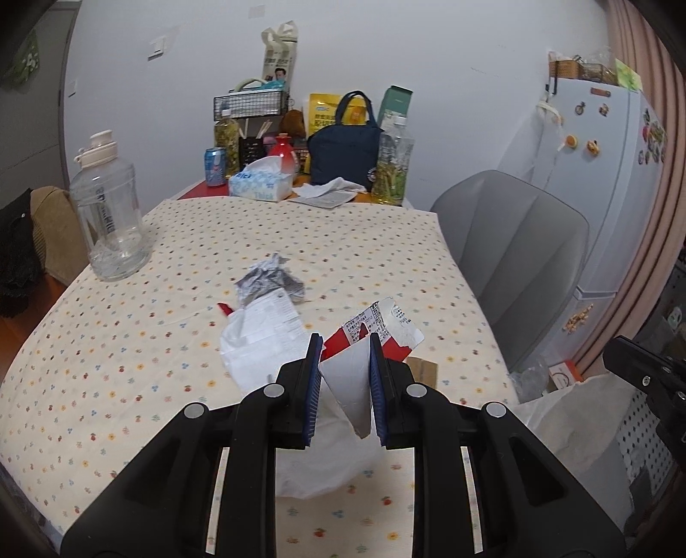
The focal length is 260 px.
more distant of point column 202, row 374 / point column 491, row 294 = point column 491, row 294
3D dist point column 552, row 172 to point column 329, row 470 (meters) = 1.232
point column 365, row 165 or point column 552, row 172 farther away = point column 552, row 172
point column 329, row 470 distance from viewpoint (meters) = 0.163
